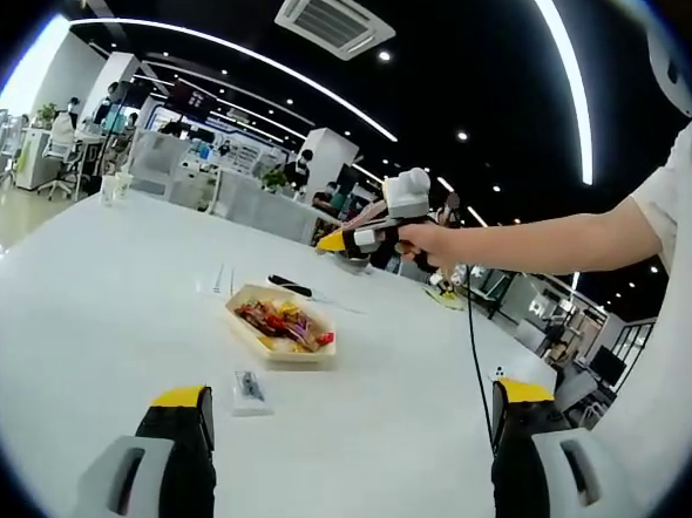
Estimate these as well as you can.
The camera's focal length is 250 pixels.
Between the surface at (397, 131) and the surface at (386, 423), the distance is 497.4 centimetres.
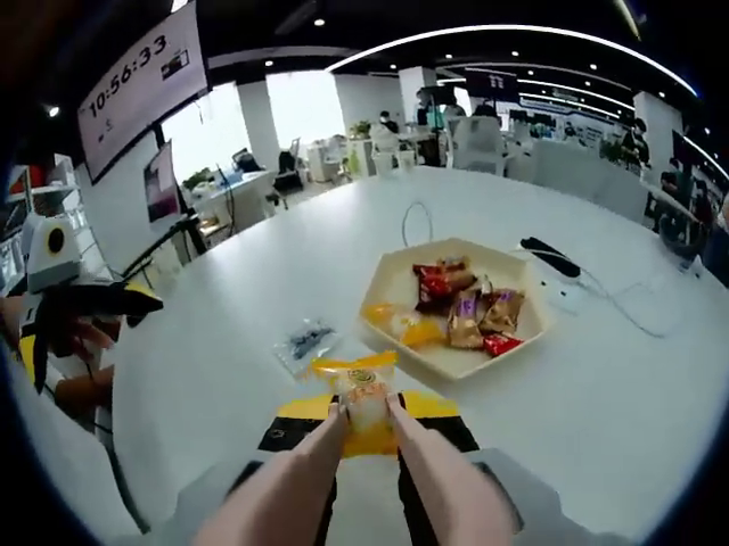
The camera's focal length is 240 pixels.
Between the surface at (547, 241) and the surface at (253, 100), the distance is 527.0 centimetres.
